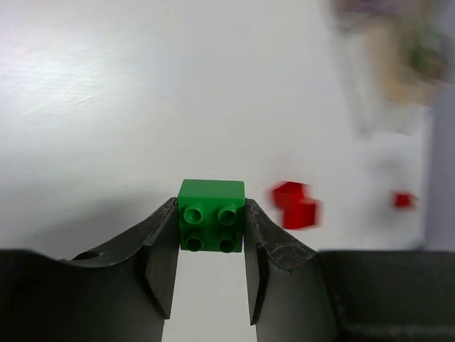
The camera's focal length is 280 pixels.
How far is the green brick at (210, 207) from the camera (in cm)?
13.8
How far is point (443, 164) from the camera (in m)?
0.633
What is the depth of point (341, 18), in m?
0.418
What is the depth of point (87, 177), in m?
0.219
